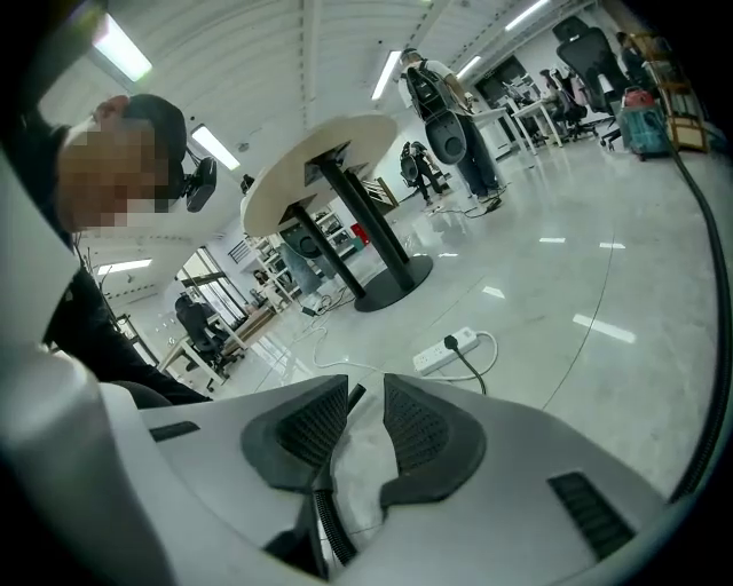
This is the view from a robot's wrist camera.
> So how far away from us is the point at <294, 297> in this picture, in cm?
405.7
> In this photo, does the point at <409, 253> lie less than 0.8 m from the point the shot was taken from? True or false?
False.
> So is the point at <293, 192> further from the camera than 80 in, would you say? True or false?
False.
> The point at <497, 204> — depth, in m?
1.031
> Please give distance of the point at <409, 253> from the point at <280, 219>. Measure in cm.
101.1
